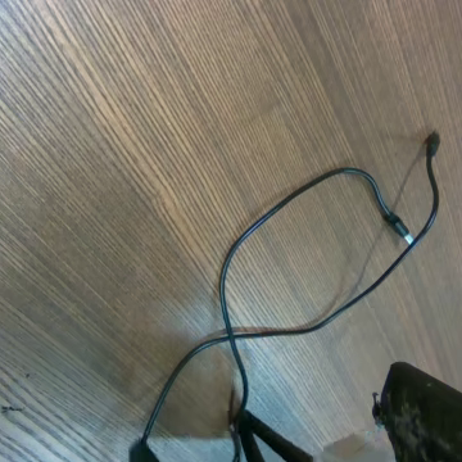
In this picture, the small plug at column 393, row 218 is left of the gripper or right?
right
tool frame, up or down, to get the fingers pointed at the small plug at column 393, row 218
Down.
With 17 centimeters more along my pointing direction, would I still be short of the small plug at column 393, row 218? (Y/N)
Y.
